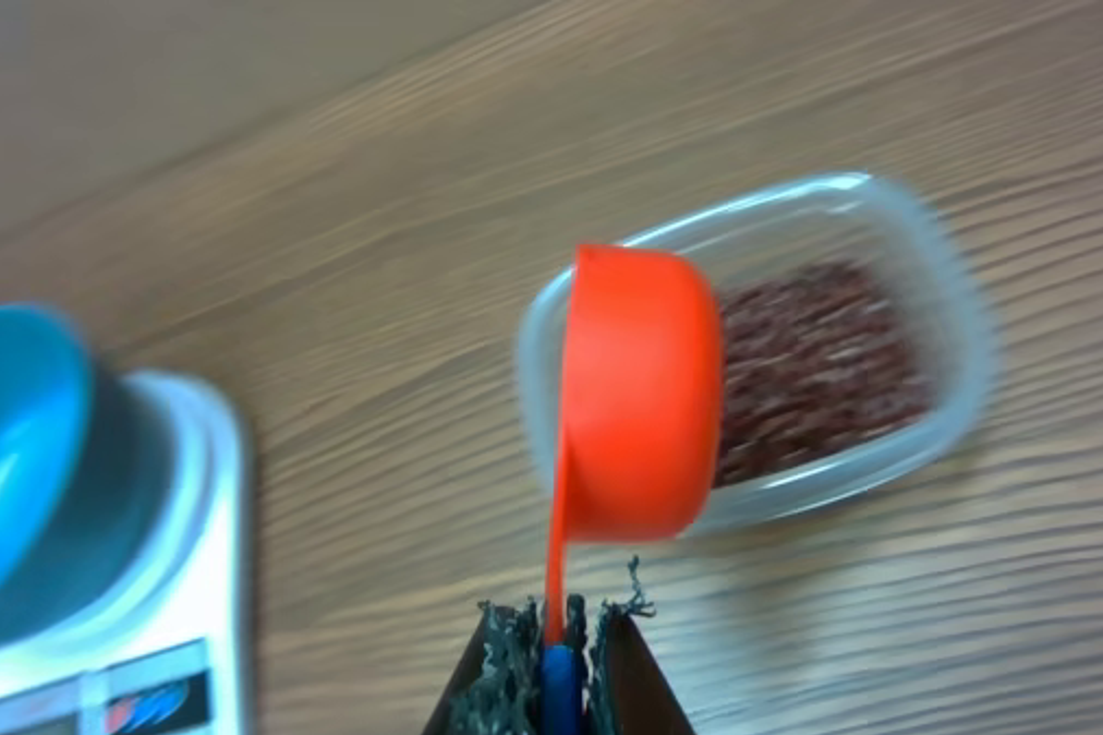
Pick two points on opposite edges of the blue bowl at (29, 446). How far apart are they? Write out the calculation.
True size ≈ 15.1 cm
Opposite edges: (30, 308), (30, 633)
Size in pixels = 633 - 308 = 325 px
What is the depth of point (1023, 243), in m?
0.306
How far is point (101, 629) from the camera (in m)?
0.338
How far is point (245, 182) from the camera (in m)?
0.499
